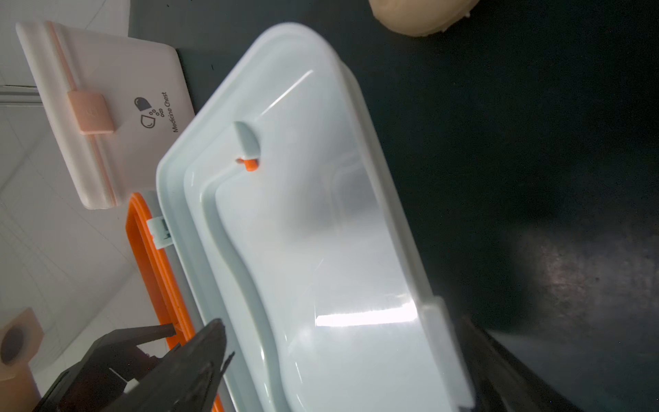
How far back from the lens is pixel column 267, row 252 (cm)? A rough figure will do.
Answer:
Depth: 14cm.
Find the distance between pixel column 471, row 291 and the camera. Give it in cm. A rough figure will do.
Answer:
Estimated at 16cm.
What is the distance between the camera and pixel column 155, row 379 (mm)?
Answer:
That's 68mm.
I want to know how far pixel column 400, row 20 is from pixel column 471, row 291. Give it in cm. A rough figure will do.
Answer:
~16cm
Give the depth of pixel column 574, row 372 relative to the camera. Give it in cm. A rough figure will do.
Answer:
Around 13cm.
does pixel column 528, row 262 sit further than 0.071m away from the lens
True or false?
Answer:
true
